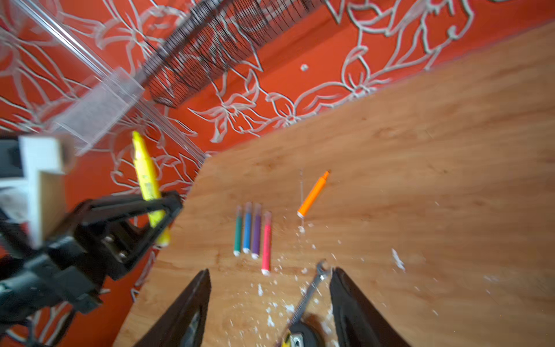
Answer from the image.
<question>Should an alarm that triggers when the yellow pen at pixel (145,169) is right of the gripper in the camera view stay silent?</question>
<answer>Yes</answer>
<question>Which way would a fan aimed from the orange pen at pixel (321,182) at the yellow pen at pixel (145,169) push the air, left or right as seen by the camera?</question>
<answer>Left</answer>
